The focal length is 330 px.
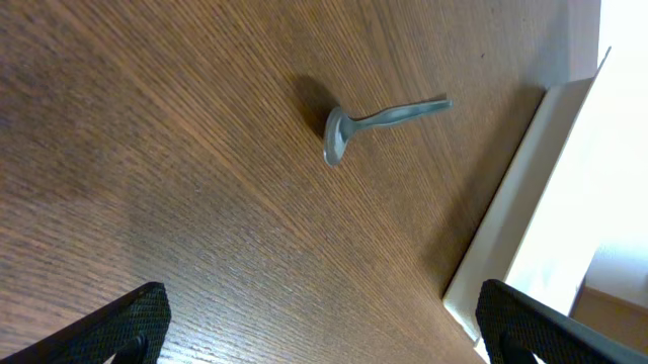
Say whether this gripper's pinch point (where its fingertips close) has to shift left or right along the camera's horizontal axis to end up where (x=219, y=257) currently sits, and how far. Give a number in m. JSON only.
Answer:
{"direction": "left", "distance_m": 0.045}

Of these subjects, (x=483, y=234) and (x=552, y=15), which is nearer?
(x=483, y=234)

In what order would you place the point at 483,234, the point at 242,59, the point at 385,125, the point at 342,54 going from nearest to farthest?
the point at 242,59
the point at 342,54
the point at 385,125
the point at 483,234

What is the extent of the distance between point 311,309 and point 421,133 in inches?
5.29

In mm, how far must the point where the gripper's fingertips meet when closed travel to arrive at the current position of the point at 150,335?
47

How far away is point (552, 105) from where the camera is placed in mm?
345

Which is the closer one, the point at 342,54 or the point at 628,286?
the point at 342,54

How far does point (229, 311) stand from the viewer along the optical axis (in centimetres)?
15.2

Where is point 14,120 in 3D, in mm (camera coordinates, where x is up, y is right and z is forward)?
(17, -86, 90)

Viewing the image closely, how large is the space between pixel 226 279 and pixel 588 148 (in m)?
0.44

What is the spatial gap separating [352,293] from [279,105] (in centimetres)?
13.1

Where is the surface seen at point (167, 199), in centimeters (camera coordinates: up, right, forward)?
(-0.6, -5.9, 12.2)

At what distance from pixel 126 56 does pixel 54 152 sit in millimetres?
37

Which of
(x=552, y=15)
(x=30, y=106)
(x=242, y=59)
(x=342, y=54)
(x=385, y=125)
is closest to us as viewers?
(x=30, y=106)

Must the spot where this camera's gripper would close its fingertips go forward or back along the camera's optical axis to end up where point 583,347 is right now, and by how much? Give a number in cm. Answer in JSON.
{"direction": "back", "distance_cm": 3.7}

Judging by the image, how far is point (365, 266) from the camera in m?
0.21

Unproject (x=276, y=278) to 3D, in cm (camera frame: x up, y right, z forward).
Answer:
(-4.9, -2.4, 16.7)

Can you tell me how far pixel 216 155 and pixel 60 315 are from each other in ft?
0.24

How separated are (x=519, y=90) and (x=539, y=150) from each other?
62mm

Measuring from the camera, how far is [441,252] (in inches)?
11.24

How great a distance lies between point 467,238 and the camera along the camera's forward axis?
31.6 cm

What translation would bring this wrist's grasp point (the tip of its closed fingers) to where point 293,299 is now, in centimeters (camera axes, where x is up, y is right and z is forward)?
(-3.0, -1.6, 8.3)

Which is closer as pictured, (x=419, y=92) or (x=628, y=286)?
(x=419, y=92)

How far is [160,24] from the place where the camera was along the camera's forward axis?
0.355 feet

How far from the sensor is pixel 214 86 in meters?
0.12

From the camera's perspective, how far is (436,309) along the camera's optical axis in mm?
306

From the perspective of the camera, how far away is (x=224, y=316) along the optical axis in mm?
150
